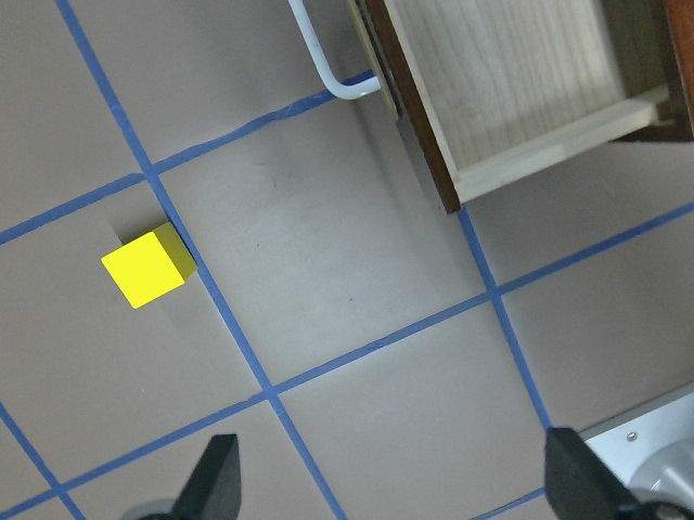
How far away from the viewer does the spot at pixel column 359, row 431 sit? [cm] Answer in JSON.
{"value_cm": 50.8}
What distance separates the spot at pixel column 575, row 213 from the camera? [cm] Answer in JSON.
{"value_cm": 47.9}
Between the spot at pixel column 264, row 83 and the spot at pixel column 508, row 46, what's closest to the camera? Answer in JSON.
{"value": "spot at pixel column 508, row 46"}
Would you say the spot at pixel column 179, row 126 lies more than 20 centimetres from where the camera is? Answer in JSON.
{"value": true}
How much distance lies between the spot at pixel column 575, row 213 and the spot at pixel column 508, row 46, point to point? [cm] Answer in JSON.
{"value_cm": 21.3}
